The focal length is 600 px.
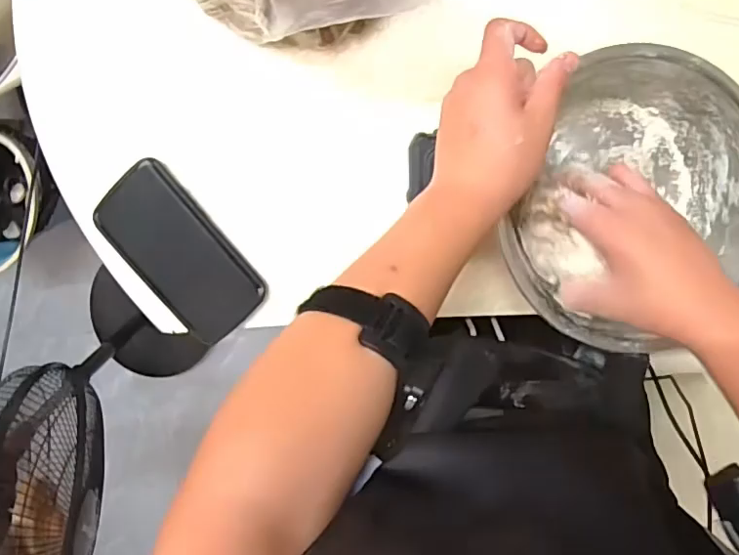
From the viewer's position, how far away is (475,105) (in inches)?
14.70

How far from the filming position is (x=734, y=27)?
1.525 ft

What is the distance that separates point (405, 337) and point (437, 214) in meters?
0.082

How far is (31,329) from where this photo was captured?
4.482ft

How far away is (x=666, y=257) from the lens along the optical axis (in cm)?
34.8

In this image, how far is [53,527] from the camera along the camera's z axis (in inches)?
21.32

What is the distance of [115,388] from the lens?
140.7cm

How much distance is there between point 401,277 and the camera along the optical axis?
0.329 metres

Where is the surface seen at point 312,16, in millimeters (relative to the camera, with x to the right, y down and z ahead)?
(-40, -160, 341)

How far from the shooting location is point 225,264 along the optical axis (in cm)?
50.5

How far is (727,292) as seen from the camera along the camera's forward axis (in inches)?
13.13

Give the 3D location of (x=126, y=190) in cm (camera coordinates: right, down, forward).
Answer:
(-21.1, -8.3, 48.7)

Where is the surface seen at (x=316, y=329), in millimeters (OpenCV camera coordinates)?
(-27, 25, 303)
